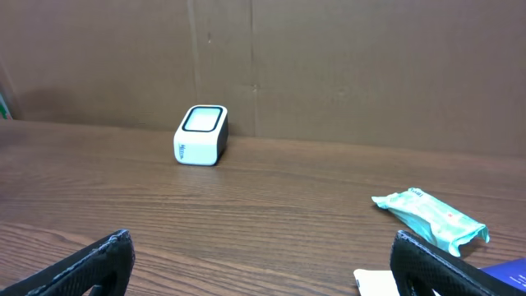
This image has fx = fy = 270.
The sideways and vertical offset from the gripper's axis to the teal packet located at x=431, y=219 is 0.219m right and 0.155m down.
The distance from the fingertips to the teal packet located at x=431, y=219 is 0.335m.
